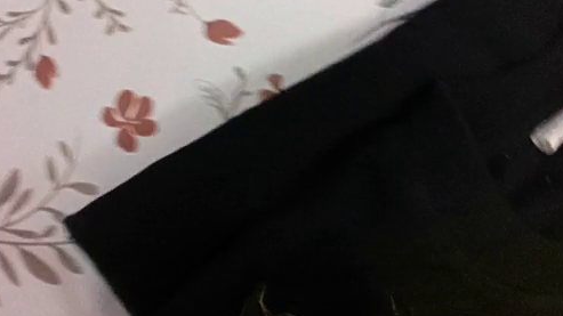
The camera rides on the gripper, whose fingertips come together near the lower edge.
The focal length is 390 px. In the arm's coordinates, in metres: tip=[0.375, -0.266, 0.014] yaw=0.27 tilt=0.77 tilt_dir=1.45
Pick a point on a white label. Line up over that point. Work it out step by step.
White label: pixel (556, 129)
Going straight down, the gripper lands at: (315, 307)
Offset right in the image ≈ 0.110 m
Offset up in the image ≈ 0.057 m
Image right, in the arm's axes = (cos(yaw), sin(yaw)) = (cos(0.27), sin(0.27)) = (0.964, 0.267)
Image up, in the arm's axes = (-sin(yaw), cos(yaw)) = (-0.267, 0.964)
Move = offset right * image right + offset up * image up = 0.110 * (0.964, 0.267) + 0.057 * (-0.267, 0.964) = (0.091, 0.084) m
Goal = tip + move = (0.375, -0.266) + (0.091, 0.084) = (0.466, -0.182) m
Distance to move = sqrt(0.091^2 + 0.084^2) = 0.124 m
Lined up to begin with (within 0.02 m)? 0.124 >= 0.02, so no
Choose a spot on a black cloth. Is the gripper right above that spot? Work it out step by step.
Black cloth: pixel (374, 233)
Going straight down, the gripper lands at: (315, 307)
Offset right in the image ≈ 0.017 m
Offset up in the image ≈ 0.020 m
Image right, in the arm's axes = (cos(yaw), sin(yaw)) = (cos(0.27), sin(0.27)) = (0.964, 0.267)
Image up, in the arm's axes = (-sin(yaw), cos(yaw)) = (-0.267, 0.964)
Move = offset right * image right + offset up * image up = 0.017 * (0.964, 0.267) + 0.020 * (-0.267, 0.964) = (0.011, 0.024) m
Goal = tip + move = (0.375, -0.266) + (0.011, 0.024) = (0.386, -0.242) m
Distance to move = sqrt(0.011^2 + 0.024^2) = 0.026 m
Lined up (within 0.02 m)? 0.026 >= 0.02, so no
